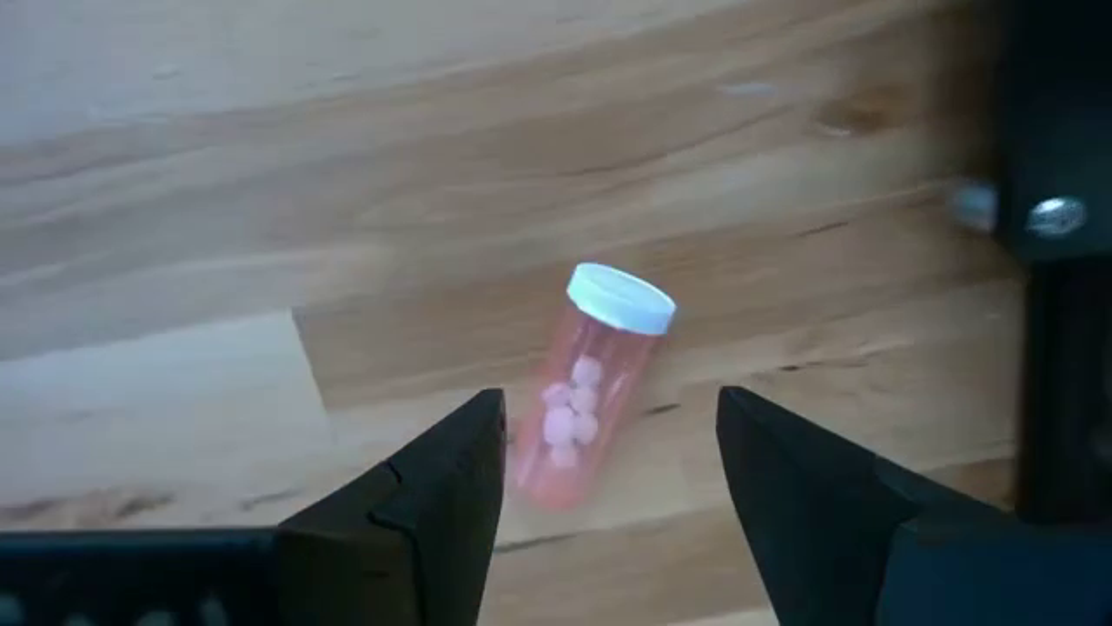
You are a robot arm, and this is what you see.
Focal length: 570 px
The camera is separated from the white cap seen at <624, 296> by 154 millimeters.
